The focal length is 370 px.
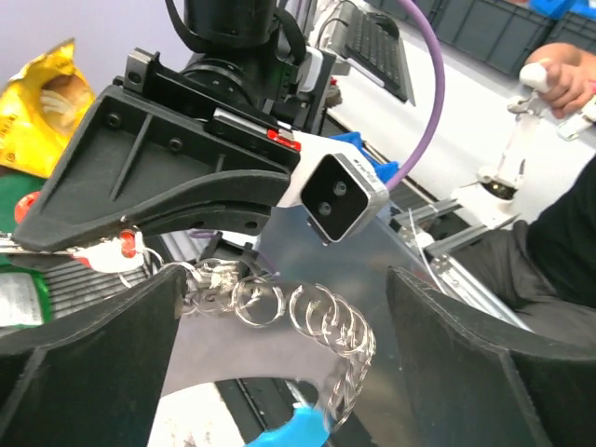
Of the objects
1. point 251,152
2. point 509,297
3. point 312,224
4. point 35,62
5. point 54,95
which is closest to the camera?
point 251,152

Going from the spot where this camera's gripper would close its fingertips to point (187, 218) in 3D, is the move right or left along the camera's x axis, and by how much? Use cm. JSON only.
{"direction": "left", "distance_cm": 5.0}

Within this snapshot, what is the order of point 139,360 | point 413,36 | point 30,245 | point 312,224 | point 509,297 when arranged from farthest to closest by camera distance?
1. point 413,36
2. point 509,297
3. point 312,224
4. point 30,245
5. point 139,360

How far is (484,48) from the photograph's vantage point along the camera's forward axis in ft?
6.442

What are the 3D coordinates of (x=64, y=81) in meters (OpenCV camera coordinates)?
(-0.277, -0.172, 0.423)

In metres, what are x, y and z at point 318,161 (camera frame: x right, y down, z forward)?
(0.011, -0.039, 0.215)

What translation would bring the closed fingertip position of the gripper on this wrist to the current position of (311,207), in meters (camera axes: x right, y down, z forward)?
(0.013, -0.032, 0.081)

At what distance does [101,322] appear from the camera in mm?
87

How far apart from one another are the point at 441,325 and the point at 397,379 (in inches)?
22.94

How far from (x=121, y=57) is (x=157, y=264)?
1.130 feet

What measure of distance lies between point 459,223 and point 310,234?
460 mm

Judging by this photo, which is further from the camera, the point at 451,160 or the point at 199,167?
the point at 451,160

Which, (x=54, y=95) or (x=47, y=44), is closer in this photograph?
(x=54, y=95)

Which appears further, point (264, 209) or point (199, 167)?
point (264, 209)

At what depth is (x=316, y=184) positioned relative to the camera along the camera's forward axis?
223 millimetres

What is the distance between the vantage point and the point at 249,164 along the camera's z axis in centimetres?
19.0

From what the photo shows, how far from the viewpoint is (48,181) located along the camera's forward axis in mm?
144

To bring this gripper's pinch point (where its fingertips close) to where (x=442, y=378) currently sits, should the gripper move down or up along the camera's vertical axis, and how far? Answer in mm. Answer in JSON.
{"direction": "down", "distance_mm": 19}

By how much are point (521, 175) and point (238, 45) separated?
0.951m

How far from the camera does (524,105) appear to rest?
0.837 m

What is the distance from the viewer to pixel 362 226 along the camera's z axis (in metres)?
0.225

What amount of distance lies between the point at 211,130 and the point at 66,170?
6.6cm

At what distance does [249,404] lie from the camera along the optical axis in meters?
0.526

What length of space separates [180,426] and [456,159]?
233.0cm

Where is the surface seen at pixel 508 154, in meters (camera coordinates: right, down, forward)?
(0.528, -0.187, 0.917)

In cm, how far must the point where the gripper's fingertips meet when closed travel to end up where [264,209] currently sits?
7.0

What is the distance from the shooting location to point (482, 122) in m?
2.167
